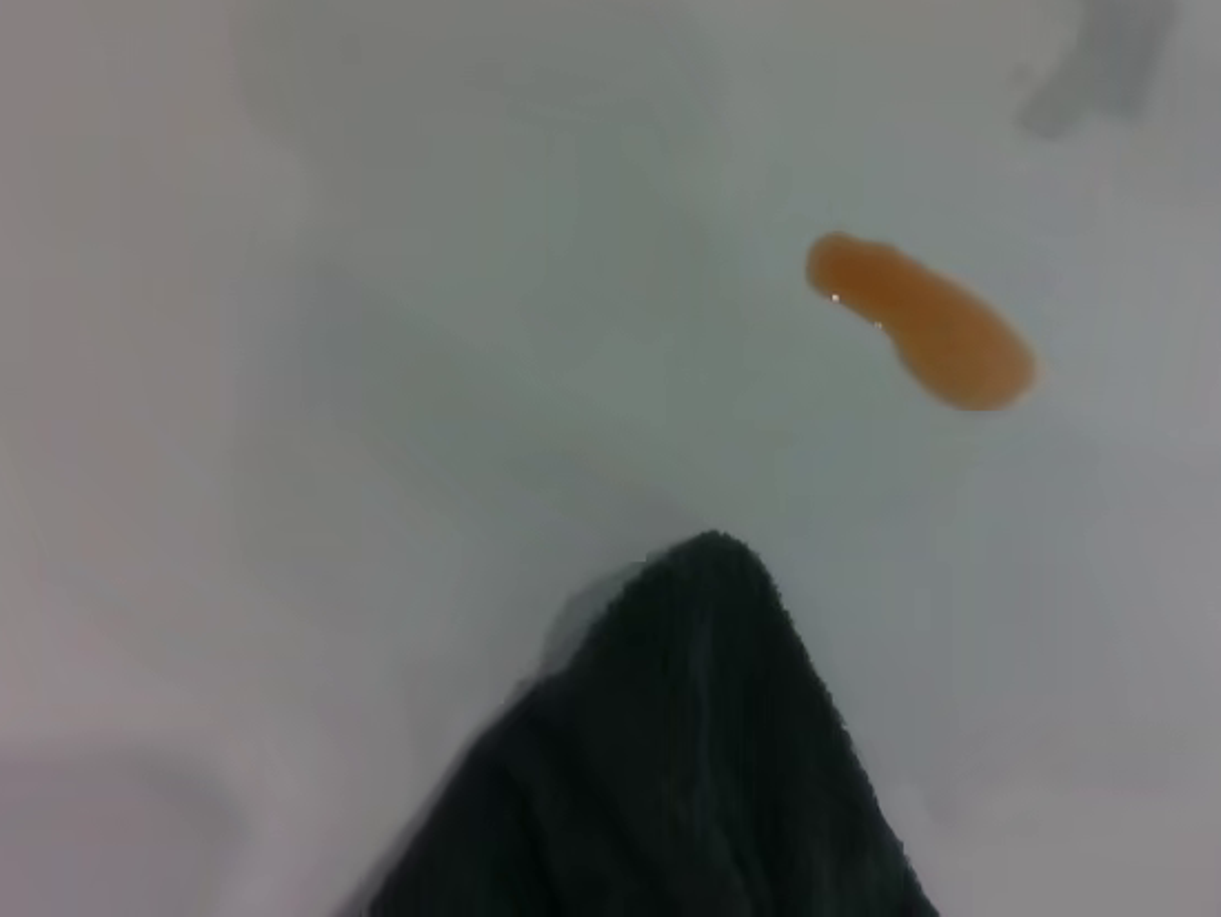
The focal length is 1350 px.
> Consider two statements: the stain is to the right of the rag, and the stain is to the left of the rag. Which statement holds, the first claim or the second claim?
The first claim
> If a curtain were drawn across the photo starting from the left edge, would the stain be hidden before the centre is?
No
